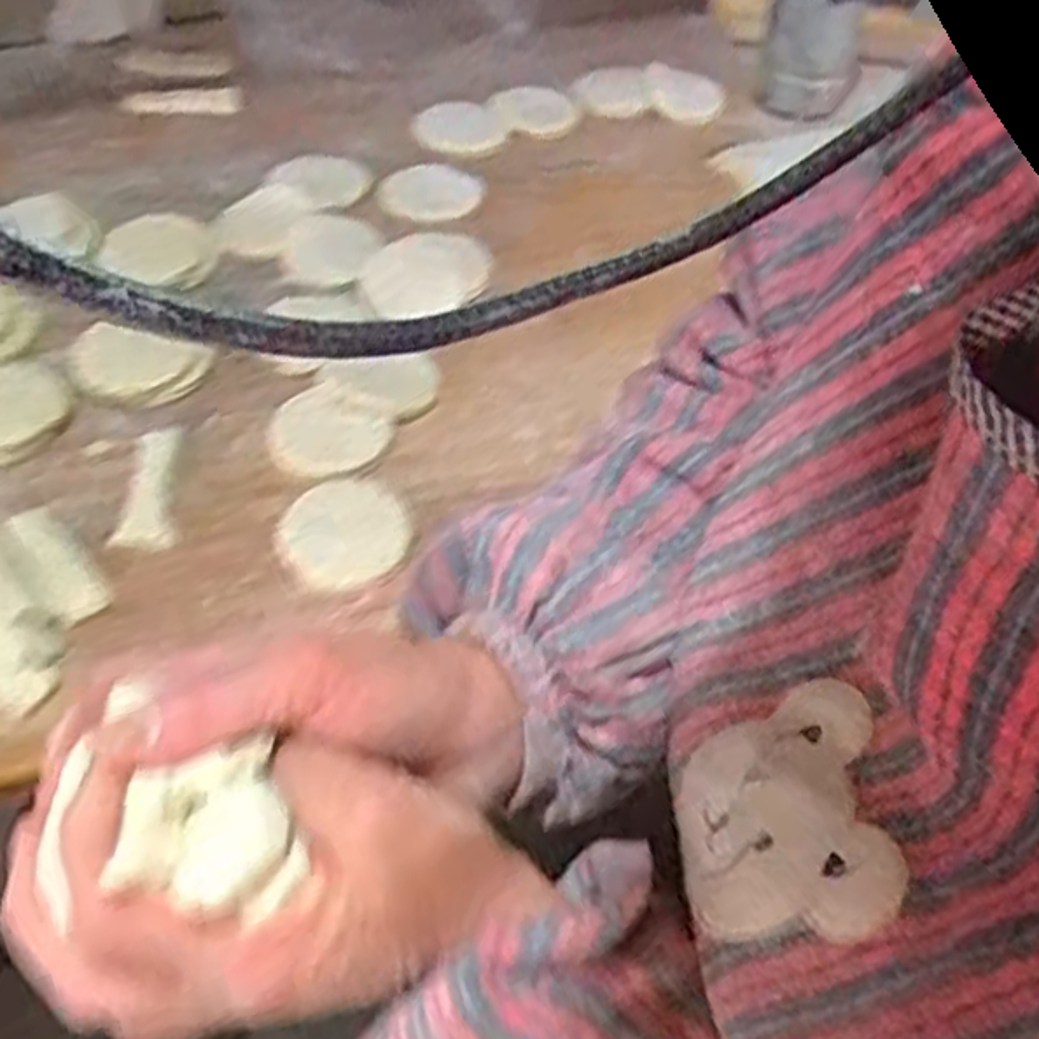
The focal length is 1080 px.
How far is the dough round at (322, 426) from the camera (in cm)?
66.9
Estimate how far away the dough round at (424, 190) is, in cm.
83.9
